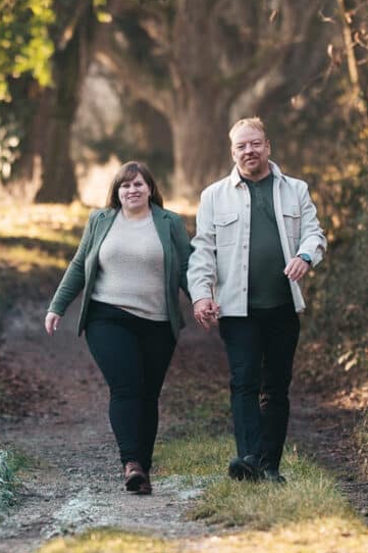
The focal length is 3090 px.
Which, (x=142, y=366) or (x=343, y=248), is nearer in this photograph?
(x=142, y=366)

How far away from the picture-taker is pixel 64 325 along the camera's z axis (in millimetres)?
37955

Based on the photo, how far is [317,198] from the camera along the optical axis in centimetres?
3450

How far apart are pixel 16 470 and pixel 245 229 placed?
142 inches

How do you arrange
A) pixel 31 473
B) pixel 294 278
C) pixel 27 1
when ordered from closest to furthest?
1. pixel 294 278
2. pixel 31 473
3. pixel 27 1

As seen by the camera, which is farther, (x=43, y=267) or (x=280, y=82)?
(x=280, y=82)

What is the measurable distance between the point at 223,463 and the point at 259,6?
4976 centimetres

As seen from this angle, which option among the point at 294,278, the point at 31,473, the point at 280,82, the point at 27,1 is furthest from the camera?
the point at 280,82

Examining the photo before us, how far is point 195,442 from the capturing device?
23.2 m

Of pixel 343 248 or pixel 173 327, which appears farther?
pixel 343 248

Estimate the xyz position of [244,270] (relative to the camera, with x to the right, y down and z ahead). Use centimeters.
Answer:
(34, -3, 1735)

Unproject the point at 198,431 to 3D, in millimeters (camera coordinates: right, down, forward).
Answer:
(115, 1250, 24959)

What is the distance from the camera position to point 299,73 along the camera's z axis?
237 ft

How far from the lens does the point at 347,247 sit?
32.2 metres

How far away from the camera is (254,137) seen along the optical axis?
1731 centimetres

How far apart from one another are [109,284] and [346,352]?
37.3 ft

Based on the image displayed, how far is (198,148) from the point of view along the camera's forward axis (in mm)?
66549

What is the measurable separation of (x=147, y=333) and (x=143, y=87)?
5298 cm

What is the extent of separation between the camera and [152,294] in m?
18.7

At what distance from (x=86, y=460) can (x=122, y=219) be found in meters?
3.87

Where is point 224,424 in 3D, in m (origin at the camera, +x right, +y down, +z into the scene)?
(0.34, 1.24, 25.71)

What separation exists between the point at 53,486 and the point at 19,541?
14.4 feet

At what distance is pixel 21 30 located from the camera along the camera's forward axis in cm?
4641
